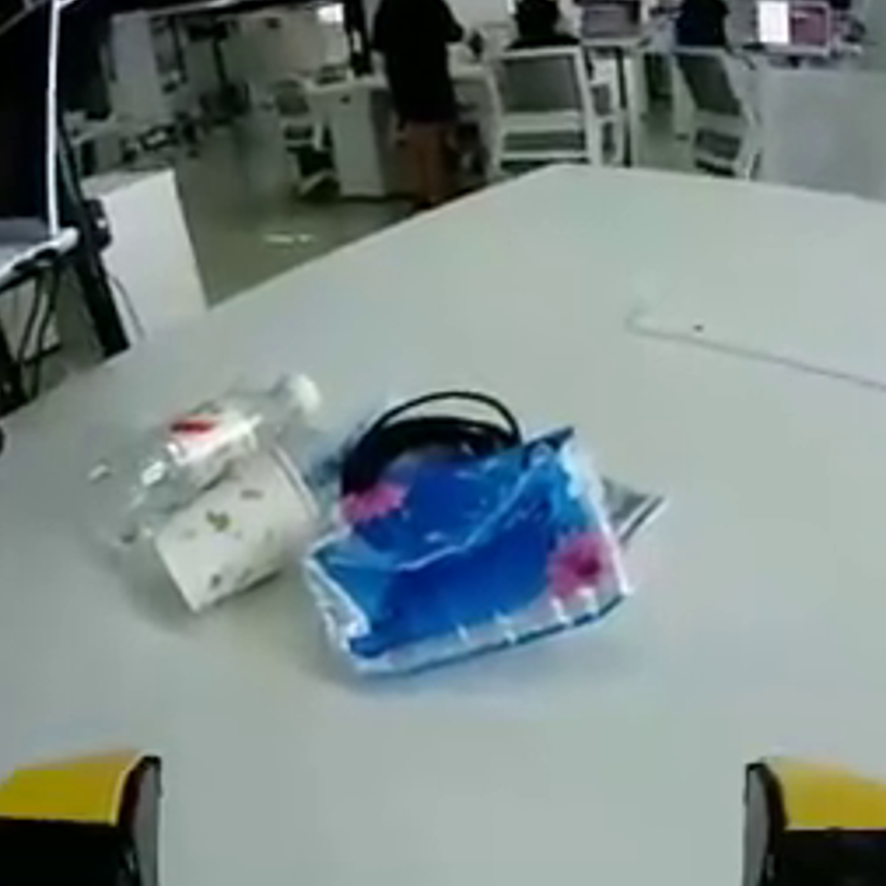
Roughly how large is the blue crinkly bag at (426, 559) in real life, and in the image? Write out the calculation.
True span ≈ 14.0 cm
Edge pixels: (311, 590), (603, 514)
Span in pixels = √((603 - 311)² + (590 - 514)²) = 302 px
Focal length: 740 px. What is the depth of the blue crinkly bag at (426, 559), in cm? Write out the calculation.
Distance from the camera = focal length × true span / span in pixels = 740 × 14.0 / 302 = 34.3 cm
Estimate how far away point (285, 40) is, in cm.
504.3
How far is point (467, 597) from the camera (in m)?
0.33
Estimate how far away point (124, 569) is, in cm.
42.8
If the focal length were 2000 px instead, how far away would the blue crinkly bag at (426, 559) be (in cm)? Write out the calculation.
Distance from the camera = focal length × true span / span in pixels = 2000 × 14.0 / 302 = 92.7 cm
